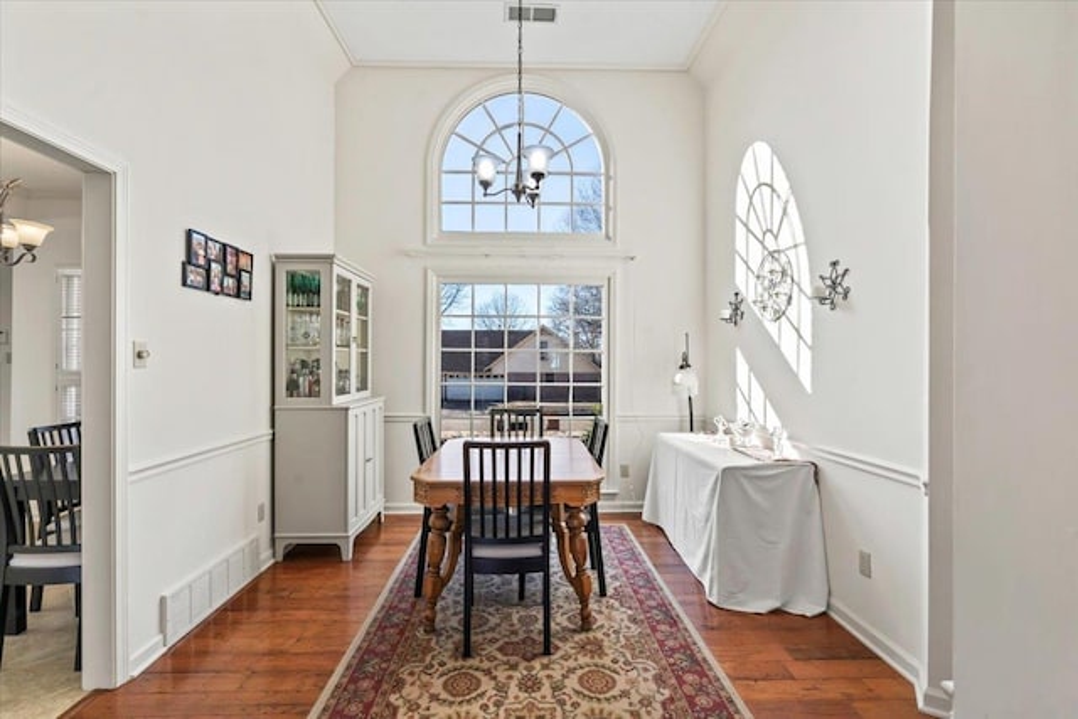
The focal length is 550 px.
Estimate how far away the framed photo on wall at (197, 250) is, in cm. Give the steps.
Edge pixels: (196, 231), (195, 266)
Real span ≈ 18.7 cm
Span in the image = √((196 - 195)² + (266 - 231)²) = 35 px
Depth = focal length · real span / span in the image = 550 · 18.7 / 35 = 293.9 cm
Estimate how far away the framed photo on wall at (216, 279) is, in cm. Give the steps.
Edge pixels: (216, 262), (215, 293)
Real span ≈ 18.1 cm
Span in the image = √((216 - 215)² + (293 - 262)²) = 31 px
Depth = focal length · real span / span in the image = 550 · 18.1 / 31 = 321.1 cm
